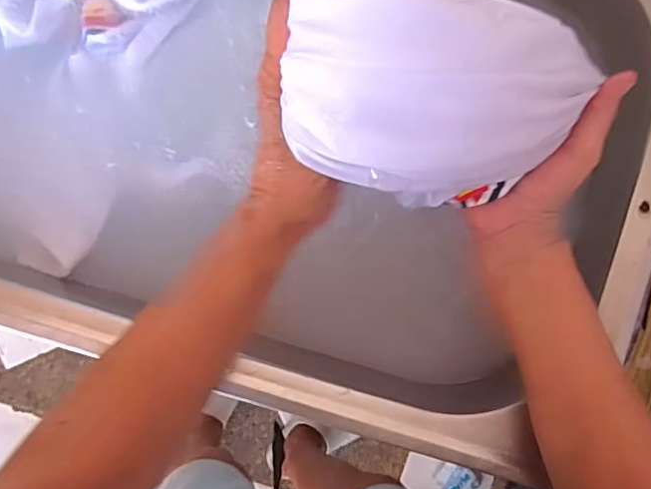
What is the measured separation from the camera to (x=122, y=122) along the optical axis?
1.399 feet

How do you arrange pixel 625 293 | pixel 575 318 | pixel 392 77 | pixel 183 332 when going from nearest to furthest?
pixel 392 77, pixel 183 332, pixel 575 318, pixel 625 293

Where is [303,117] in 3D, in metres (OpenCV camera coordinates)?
(-0.010, -0.064, 0.298)

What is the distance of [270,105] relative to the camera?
31.8cm

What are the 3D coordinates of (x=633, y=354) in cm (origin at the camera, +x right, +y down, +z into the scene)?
(21.8, 7.7, 39.1)

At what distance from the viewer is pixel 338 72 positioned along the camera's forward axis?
282mm

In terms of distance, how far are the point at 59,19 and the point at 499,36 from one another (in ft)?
1.031

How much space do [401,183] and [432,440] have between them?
0.588ft

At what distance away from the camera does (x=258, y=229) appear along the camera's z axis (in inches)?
12.55

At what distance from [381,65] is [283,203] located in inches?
3.50

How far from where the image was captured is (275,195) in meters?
0.318

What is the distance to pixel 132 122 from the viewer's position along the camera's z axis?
1.400 ft

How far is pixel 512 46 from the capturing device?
0.959 ft

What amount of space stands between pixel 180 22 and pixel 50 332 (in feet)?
0.758

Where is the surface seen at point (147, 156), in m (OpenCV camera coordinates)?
(-0.123, -0.062, 0.427)

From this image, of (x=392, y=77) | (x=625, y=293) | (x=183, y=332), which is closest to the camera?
(x=392, y=77)

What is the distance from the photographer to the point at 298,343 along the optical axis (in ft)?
1.451

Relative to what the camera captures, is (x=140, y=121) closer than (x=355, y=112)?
No

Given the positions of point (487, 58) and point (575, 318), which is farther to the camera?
point (575, 318)

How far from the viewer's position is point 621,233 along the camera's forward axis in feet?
1.317

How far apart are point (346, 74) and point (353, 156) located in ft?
0.135

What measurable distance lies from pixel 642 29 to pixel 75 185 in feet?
1.383
